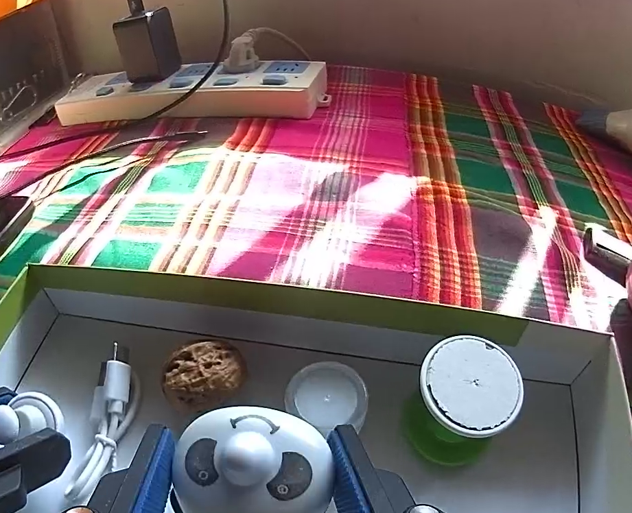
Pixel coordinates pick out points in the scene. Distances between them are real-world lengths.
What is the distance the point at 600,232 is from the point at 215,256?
223mm

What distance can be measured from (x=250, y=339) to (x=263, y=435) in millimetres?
63

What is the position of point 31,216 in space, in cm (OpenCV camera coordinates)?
(-18.6, -3.4, 23.5)

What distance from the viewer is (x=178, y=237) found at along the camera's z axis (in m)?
0.213

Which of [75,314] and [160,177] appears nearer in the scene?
[75,314]

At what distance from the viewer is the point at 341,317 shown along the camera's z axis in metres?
0.144

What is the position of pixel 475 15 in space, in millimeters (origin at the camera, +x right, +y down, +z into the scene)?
(173, -254, 366)

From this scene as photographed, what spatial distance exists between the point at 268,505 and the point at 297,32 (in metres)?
0.457

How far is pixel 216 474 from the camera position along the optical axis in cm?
9.4

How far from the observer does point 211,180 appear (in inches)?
9.87

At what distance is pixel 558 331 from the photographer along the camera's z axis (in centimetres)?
13.0

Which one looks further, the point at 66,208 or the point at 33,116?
the point at 33,116

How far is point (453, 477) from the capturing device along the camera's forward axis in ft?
0.405

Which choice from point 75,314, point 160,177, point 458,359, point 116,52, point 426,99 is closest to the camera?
point 458,359

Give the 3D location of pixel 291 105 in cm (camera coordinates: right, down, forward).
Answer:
(-1.5, -11.4, 30.6)

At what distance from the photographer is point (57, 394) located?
0.144 metres

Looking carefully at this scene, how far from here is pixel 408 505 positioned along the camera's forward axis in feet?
0.257

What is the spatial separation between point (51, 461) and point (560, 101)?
51.8cm

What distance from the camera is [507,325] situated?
13.3 cm

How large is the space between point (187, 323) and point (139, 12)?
30.5 centimetres

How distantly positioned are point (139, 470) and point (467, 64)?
463 millimetres

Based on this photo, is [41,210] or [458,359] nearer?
[458,359]

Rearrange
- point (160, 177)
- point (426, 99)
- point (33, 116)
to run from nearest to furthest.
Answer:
point (160, 177)
point (426, 99)
point (33, 116)
